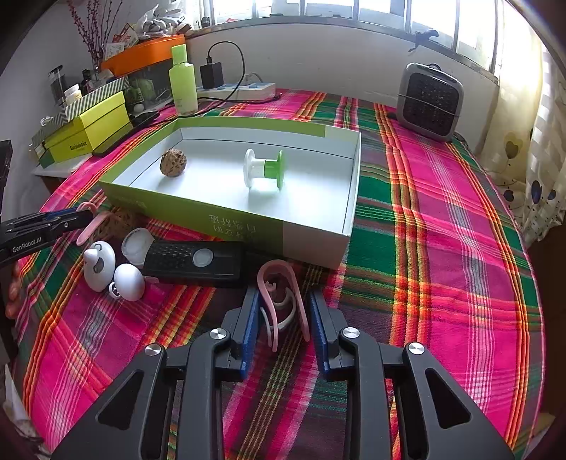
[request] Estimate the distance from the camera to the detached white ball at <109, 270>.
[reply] 124 mm.
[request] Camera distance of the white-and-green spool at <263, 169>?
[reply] 179 mm.
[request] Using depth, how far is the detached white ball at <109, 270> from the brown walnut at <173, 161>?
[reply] 125 mm.
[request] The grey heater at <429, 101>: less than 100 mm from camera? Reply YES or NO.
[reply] NO.
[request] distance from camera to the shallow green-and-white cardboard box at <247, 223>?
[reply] 130 mm.
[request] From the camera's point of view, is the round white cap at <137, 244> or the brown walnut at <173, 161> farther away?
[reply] The brown walnut.
